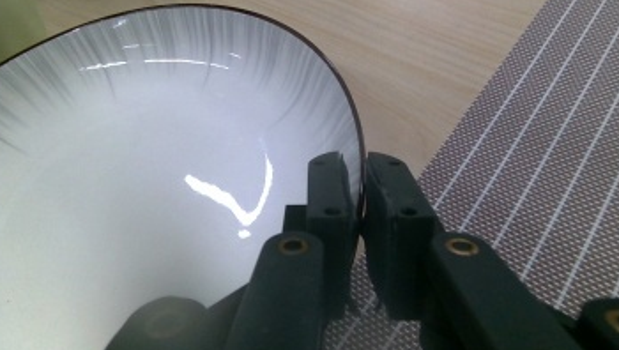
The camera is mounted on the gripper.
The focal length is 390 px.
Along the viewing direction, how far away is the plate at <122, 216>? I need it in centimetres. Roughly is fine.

16 centimetres.

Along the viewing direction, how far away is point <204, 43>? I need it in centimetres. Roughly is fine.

18 centimetres.

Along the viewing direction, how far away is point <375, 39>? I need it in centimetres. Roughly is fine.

21 centimetres.

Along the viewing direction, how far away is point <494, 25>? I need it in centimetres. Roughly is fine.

20 centimetres.

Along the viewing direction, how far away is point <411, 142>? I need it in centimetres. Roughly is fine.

17 centimetres.

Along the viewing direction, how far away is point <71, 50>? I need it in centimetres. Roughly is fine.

18 centimetres.

